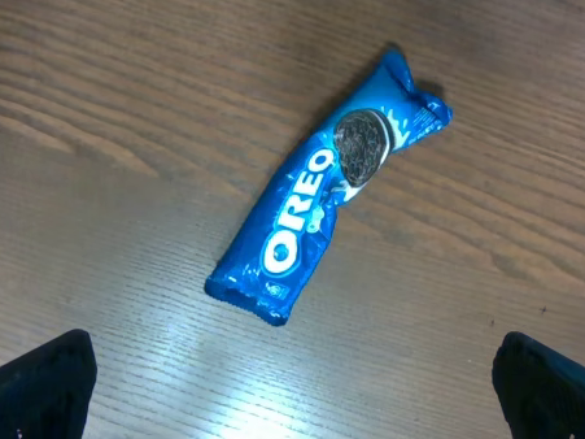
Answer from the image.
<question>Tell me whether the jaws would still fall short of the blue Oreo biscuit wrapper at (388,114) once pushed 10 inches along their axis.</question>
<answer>no</answer>
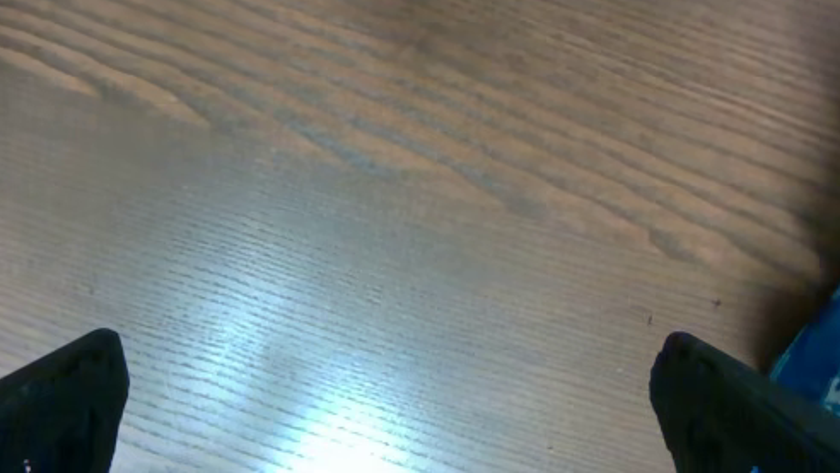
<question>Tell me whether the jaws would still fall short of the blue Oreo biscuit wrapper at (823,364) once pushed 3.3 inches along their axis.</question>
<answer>yes</answer>
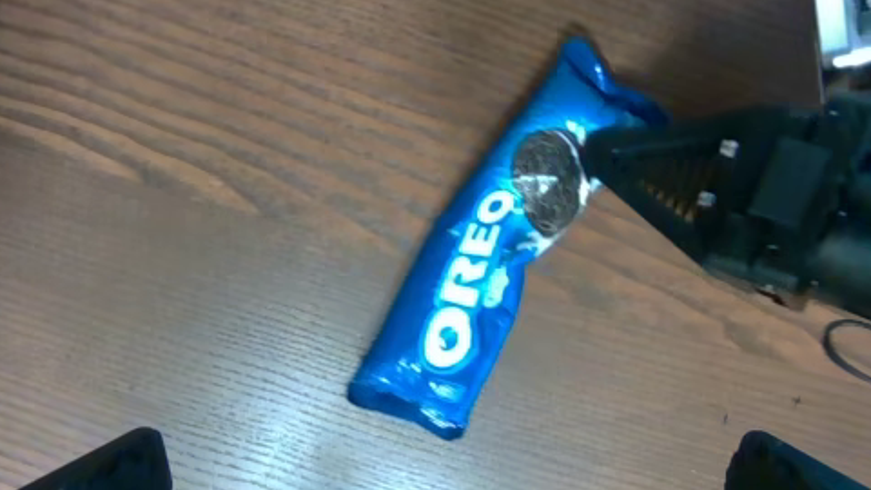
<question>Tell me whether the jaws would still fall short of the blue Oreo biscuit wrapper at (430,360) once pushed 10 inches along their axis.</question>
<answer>no</answer>
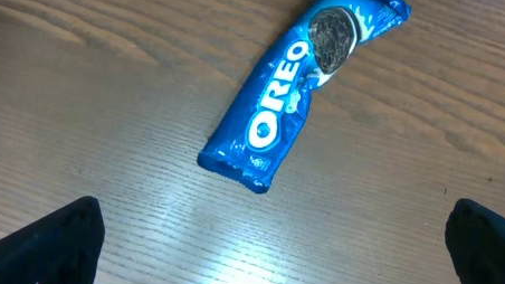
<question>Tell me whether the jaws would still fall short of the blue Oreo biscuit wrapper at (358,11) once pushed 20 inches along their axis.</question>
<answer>no</answer>
